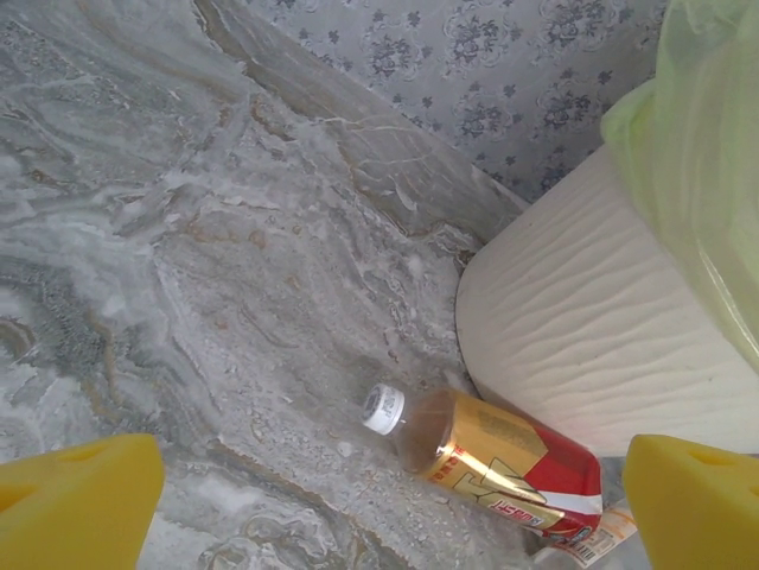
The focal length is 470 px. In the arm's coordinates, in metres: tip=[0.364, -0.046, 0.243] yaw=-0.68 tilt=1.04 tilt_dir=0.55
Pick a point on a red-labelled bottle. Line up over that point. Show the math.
Red-labelled bottle: pixel (504, 461)
Going straight down, the gripper lands at: (201, 511)
Gap right in the image: about 0.174 m
Gap up in the image: about 0.031 m
Image right, in the arm's axes = (cos(yaw), sin(yaw)) = (cos(-0.68), sin(-0.68)) = (0.778, -0.629)
Image up, in the arm's axes = (-sin(yaw), cos(yaw)) = (0.629, 0.778)
Move = gap right * image right + gap up * image up = 0.174 * (0.778, -0.629) + 0.031 * (0.629, 0.778) = (0.155, -0.085) m
Goal = tip + move = (0.364, -0.046) + (0.155, -0.085) = (0.519, -0.131) m
Distance to move = sqrt(0.155^2 + (-0.085)^2) = 0.177 m
Lined up before the move (within 0.02 m)? 0.177 >= 0.02, so no
